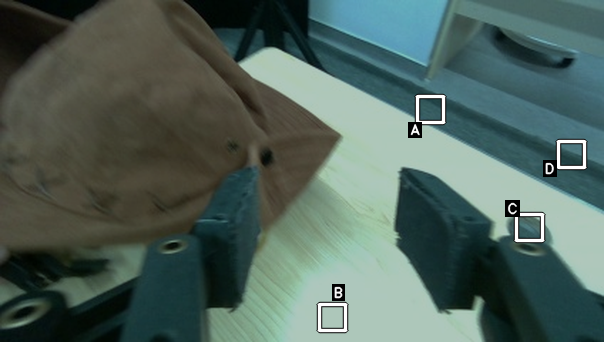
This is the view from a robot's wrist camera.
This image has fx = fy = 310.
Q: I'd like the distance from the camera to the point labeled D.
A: 119.6 centimeters
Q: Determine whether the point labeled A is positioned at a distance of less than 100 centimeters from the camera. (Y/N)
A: N
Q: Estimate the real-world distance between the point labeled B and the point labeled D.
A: 135.6 centimeters
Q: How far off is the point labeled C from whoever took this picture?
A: 38.3 centimeters
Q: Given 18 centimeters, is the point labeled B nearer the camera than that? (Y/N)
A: N
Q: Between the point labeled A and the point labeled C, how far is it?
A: 111.2 centimeters
